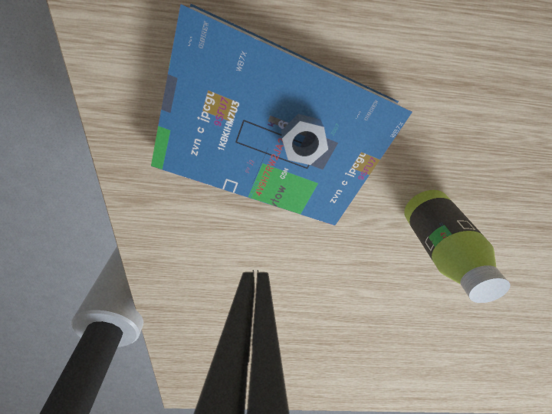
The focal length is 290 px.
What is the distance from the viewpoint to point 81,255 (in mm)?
1497

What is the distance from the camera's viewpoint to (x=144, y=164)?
0.917 feet

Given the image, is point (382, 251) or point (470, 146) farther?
point (382, 251)

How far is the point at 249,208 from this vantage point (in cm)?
31.3

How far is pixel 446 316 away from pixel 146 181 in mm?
457

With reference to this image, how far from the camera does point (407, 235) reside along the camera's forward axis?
1.120ft

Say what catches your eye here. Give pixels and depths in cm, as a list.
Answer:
- nut (309, 150): 23.3 cm
- bottle (456, 245): 24.4 cm
- book (250, 110): 22.2 cm

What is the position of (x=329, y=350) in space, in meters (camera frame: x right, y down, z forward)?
(0.090, 0.243, 0.489)

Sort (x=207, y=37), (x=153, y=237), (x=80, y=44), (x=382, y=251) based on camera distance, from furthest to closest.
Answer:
(x=382, y=251) → (x=153, y=237) → (x=80, y=44) → (x=207, y=37)

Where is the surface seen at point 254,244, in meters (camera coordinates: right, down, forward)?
(-0.025, 0.044, 0.343)

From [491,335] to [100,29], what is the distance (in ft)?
2.116

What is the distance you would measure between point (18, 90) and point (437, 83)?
52.80 inches

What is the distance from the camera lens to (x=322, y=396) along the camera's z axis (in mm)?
594

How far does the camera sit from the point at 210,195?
0.302 meters

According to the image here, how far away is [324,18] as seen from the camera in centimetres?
21.4

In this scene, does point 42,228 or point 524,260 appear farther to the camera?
point 42,228

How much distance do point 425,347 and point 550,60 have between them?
441 mm

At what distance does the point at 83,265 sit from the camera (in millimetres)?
1540
